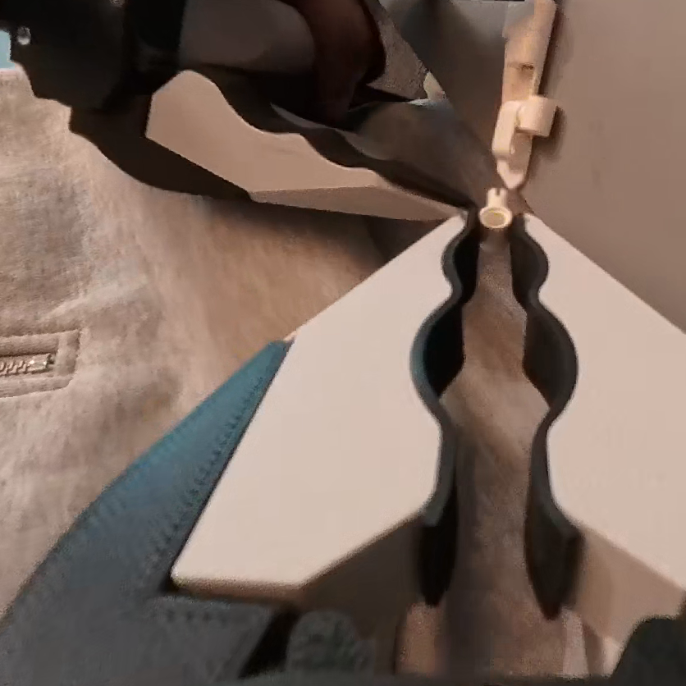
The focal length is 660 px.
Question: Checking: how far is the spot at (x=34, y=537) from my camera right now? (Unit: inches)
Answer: Maybe 7.4 in.

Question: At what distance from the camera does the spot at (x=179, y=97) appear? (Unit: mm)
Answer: Depth: 199 mm.

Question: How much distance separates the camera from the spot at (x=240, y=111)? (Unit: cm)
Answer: Close to 18.9 cm.

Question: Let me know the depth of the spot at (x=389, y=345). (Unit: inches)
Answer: Looks like 3.7 in.

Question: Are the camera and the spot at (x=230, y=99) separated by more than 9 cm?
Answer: Yes

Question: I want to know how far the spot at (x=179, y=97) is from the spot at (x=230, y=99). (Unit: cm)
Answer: Just about 1.8 cm.

